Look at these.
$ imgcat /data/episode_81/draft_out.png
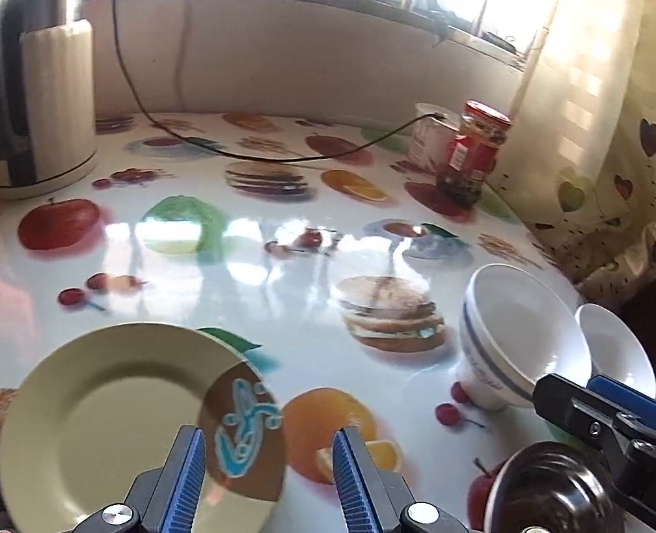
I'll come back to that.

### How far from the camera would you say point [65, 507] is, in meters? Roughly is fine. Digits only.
0.13

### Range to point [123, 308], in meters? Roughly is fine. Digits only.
0.26

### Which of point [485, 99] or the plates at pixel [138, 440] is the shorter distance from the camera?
plates at pixel [138, 440]

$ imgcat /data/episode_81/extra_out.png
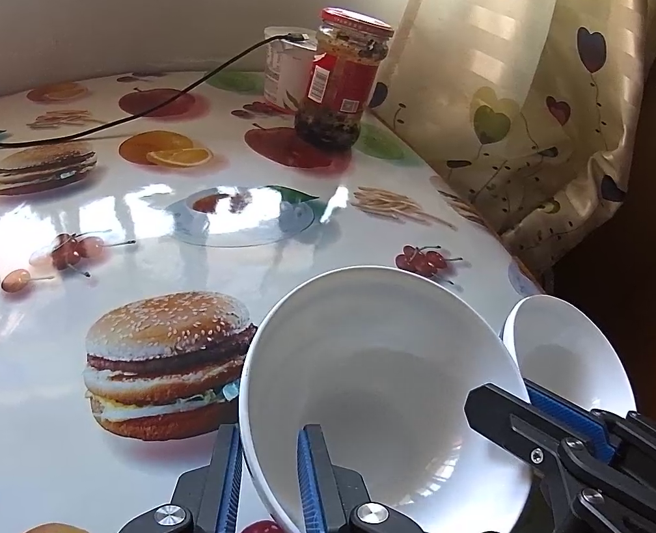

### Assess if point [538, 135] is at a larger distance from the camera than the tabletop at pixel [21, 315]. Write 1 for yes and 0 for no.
1

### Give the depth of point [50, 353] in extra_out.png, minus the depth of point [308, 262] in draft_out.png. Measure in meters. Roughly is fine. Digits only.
-0.18

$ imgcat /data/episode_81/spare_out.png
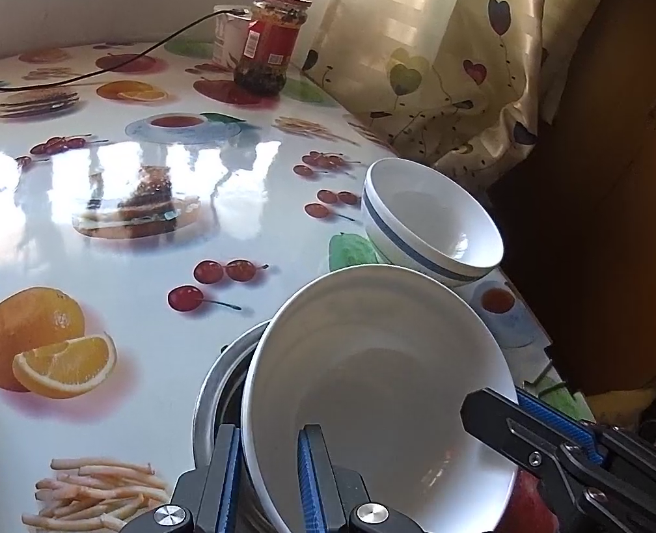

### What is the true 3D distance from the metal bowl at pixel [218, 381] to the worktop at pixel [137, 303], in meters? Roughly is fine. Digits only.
0.08

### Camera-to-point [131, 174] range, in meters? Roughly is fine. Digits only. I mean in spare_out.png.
0.28

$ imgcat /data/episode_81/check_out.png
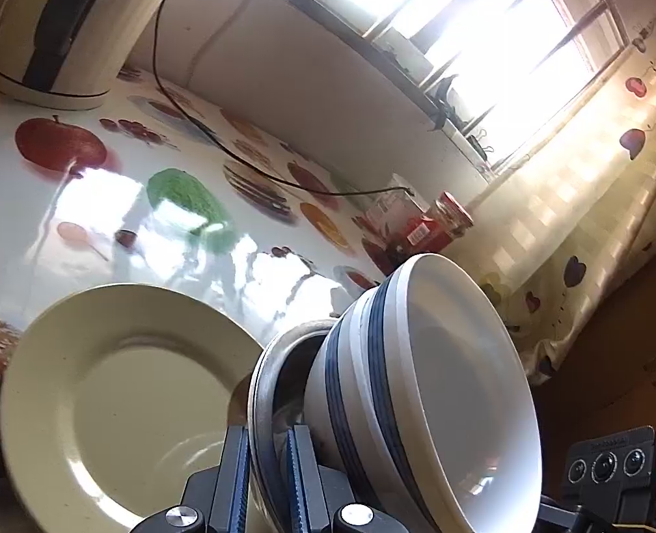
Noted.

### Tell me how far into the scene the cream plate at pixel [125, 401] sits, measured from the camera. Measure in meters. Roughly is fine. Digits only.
0.15

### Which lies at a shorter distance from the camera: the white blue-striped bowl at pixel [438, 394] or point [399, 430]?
point [399, 430]

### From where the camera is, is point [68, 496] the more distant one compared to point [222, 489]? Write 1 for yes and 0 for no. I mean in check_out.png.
1

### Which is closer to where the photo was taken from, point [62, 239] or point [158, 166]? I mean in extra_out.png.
point [62, 239]

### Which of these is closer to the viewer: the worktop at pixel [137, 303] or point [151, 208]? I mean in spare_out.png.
worktop at pixel [137, 303]

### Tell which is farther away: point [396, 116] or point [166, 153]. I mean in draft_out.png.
point [396, 116]

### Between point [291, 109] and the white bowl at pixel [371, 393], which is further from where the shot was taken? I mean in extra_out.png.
point [291, 109]

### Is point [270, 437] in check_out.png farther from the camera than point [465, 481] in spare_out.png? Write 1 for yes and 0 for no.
0

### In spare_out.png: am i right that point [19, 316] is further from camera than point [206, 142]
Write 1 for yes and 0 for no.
0

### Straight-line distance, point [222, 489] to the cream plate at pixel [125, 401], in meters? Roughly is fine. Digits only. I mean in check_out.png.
0.10

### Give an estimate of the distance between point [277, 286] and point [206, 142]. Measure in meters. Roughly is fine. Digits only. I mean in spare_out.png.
0.17

